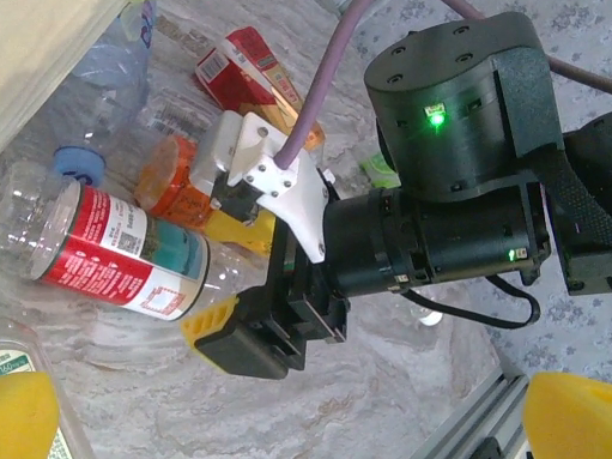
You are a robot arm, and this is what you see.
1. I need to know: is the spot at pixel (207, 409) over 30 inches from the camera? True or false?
false
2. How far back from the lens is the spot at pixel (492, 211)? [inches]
approximately 8.8 inches
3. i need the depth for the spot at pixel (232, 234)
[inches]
approximately 15.0 inches
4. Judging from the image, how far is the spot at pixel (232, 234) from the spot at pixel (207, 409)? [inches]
approximately 5.3 inches
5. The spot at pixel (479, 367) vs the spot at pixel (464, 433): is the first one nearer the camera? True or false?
false
